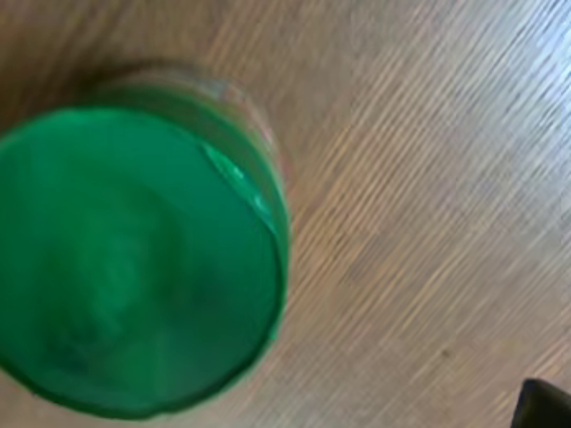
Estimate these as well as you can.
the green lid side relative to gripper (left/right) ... left
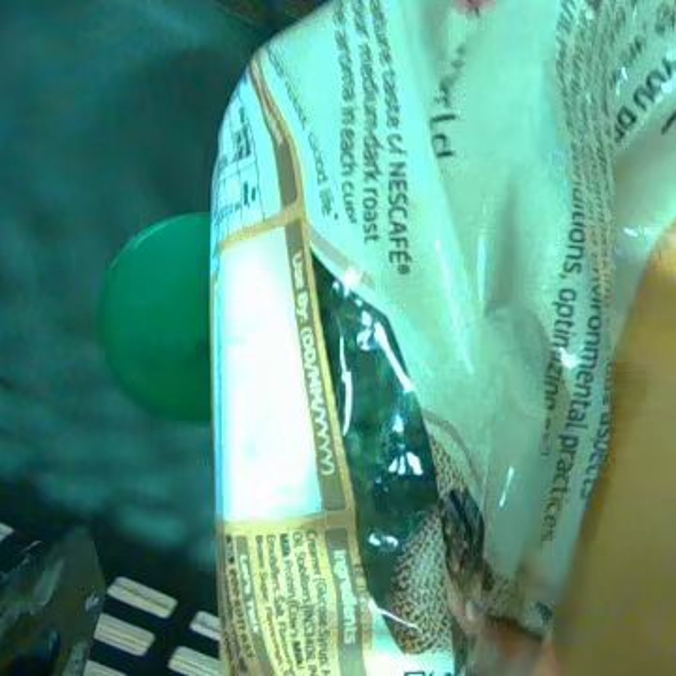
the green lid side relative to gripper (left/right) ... left
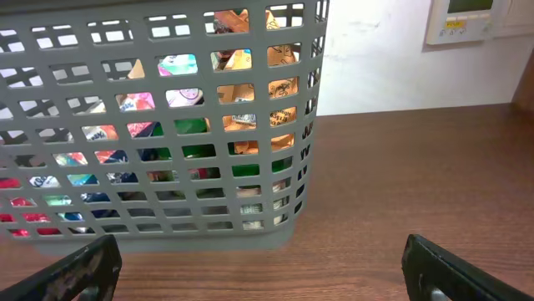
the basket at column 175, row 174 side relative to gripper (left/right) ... left
